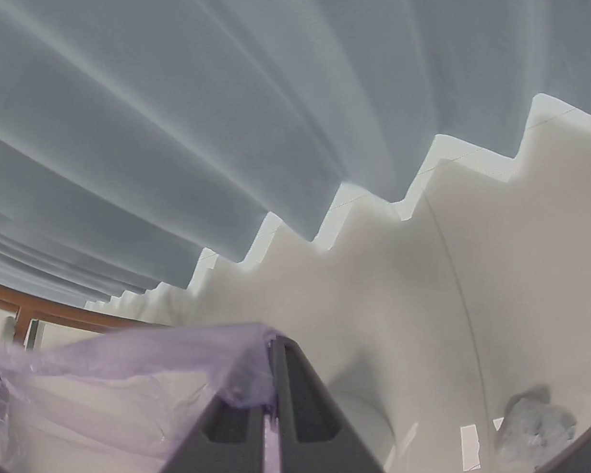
Depth of the point at x=154, y=16 from the viewer? I need it in inches. Round it. Leave out the unit.

6

Give the depth of the point at x=416, y=92 relative to the camera. I need it in inches. Round it. Leave out the unit.

10

distance camera the point at x=146, y=256
I need it in inches. Round it. Leave out the unit.

21

Please report the distance between the lens and the point at x=298, y=250. I need it in inches. Round it. Leave out the unit.

20

Say whether the point at x=452, y=342 sits closer to the lens than the point at x=382, y=45 does. Yes or no?

No

If I'm looking through this camera, how far away is the point at x=156, y=65? I need it in inches. Round it. Leave out the unit.

7

